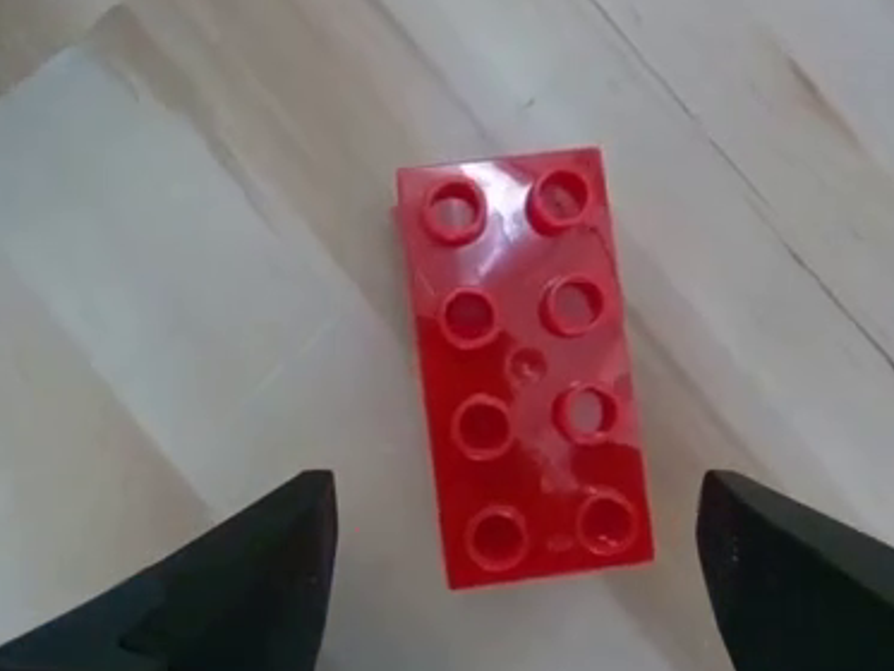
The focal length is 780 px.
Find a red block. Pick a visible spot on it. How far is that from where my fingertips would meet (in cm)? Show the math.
Where the fingertips would meet: at (523, 505), depth ~ 10.9 cm
Red block: at (502, 216), depth ~ 11.3 cm
Forward = object depth - fingertip depth = 11.3 - 10.9 = 0.4 cm
Right of the fingertips ~ -0.3 cm
Down from the fingertips ~ -4.1 cm
Straight-line distance = sqrt(forward**2 + right**2 + down**2) = sqrt(0.4**2 + (-0.3)**2 + (-4.1)**2) = 4.1 cm
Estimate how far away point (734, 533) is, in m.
0.093
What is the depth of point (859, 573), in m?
0.073
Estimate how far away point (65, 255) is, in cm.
13.2
